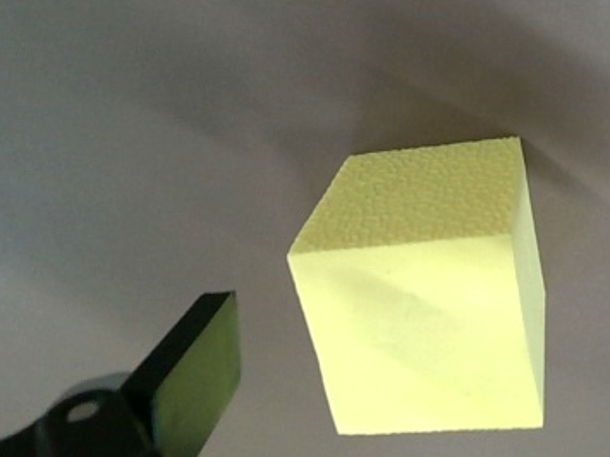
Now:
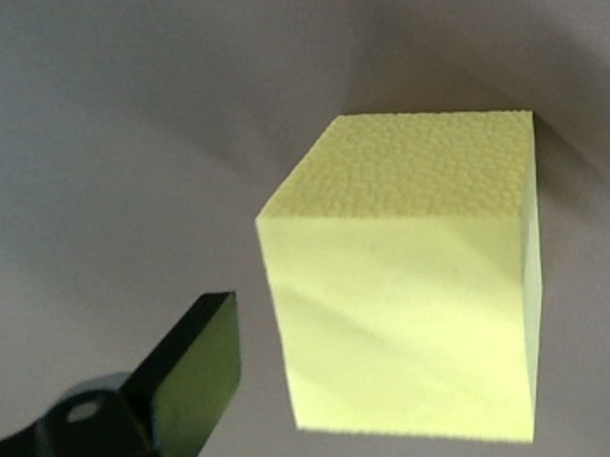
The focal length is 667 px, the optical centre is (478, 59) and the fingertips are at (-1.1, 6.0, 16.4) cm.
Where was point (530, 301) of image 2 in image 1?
[528, 306]
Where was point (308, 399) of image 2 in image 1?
[345, 407]
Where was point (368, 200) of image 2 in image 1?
[381, 230]
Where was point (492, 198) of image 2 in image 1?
[486, 219]
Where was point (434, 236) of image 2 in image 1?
[439, 257]
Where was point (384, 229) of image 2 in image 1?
[396, 254]
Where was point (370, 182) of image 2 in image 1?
[381, 215]
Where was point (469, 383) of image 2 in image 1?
[483, 382]
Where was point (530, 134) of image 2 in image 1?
[518, 158]
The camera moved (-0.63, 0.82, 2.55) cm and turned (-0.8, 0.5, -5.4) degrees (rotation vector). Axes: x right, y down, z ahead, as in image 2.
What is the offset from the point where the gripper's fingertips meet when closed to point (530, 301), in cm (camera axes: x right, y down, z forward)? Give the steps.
In image 1: (528, 306)
Lens distortion: small
Without the rotation = (528, 306) rotated by (0.8, -0.5, 5.4) degrees = (499, 299)
Parallax in x = 499 − 530 = -31 px
Pixels from centre = 499 − 478 = 21 px
Depth = (focal length × move right − pixels from centre × move ahead) / parallax = (667 × (-0.63) − 21 × 2.55) / (-31) = (-420.21 − 53.55) / (-31) = -473.76 / (-31) = 15.3 cm
Right of the camera = (x − centre x) × depth / focal length = (530 − 478) × 15.3 / 667 = 1.2 cm
Down from the camera = (y − centre y) × depth / focal length = (301 − 59) × 15.3 / 667 = 5.6 cm
From the fingertips = (right, down, depth) − fingertips = (1.2, 5.6, 15.3) − (-1.1, 6.0, 16.4) = (2.3, -0.4, -1.1) cm
Would closing now pinch that exact spot? maybe
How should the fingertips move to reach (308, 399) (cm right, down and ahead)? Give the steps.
In image 1: (345, 407)
Lens distortion: small
Without the rotation = (345, 407) rotated by (0.8, -0.5, 5.4) degrees = (308, 382)
Parallax in y = 382 − 399 = -17 px
Pixels from centre = 382 − 59 = 323 px
Depth = (focal length × move down − pixels from centre × move ahead) / parallax = (667 × 0.82 − 323 × 2.55) / (-17) = (546.94 − 823.65) / (-17) = -276.71 / (-17) = 16.3 cm
Right of the camera = (x − centre x) × depth / focal length = (308 − 478) × 16.3 / 667 = -4.2 cm
Down from the camera = (y − centre y) × depth / focal length = (399 − 59) × 16.3 / 667 = 8.3 cm
From the fingertips = (right, down, depth) − fingertips = (-4.2, 8.3, 16.3) − (-1.1, 6.0, 16.4) = (-3.1, 2.3, -0.1) cm
Would closing now pinch that exact spot? no
